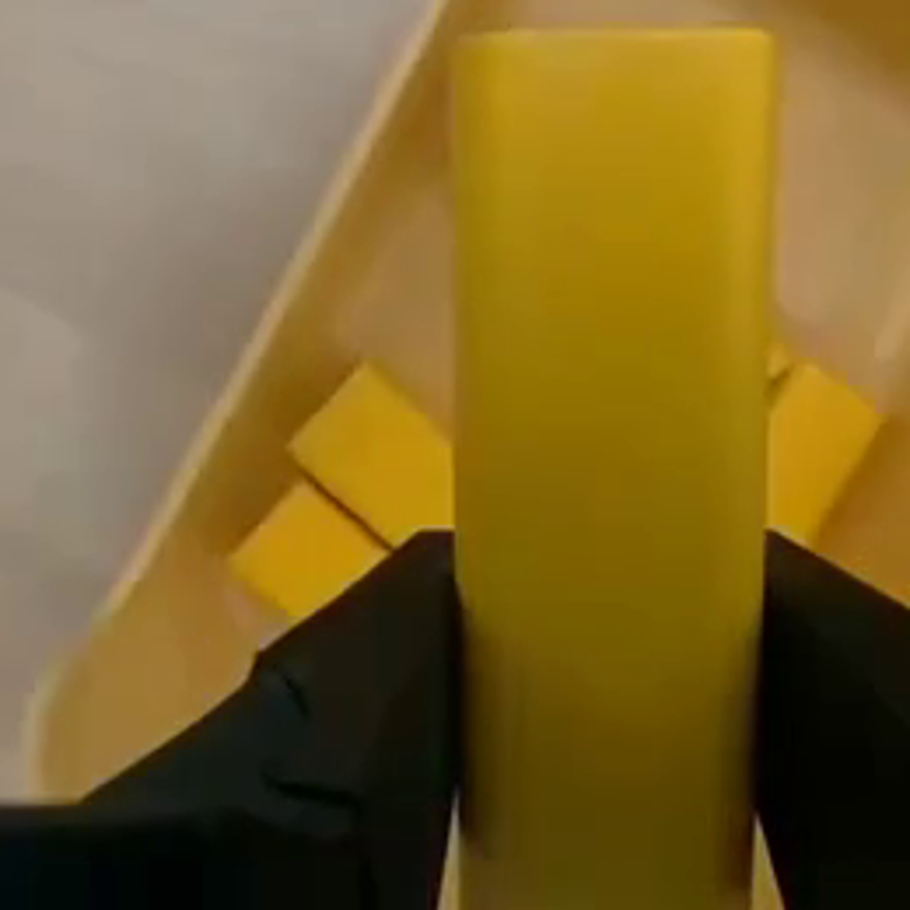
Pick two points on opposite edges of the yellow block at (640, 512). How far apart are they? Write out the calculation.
Real size ≈ 2.3 cm
Edges: (456, 512), (764, 512)
Apparent size = 764 - 456 = 308 px
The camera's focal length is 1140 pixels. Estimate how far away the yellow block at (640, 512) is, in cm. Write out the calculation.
Distance = focal length × real size / apparent size = 1140 × 2.3 / 308 = 8.5 cm
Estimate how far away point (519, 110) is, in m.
0.083
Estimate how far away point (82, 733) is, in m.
0.178
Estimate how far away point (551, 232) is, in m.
0.083
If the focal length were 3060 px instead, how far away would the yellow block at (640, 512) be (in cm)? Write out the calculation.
Distance = focal length × real size / apparent size = 3060 × 2.3 / 308 = 22.9 cm
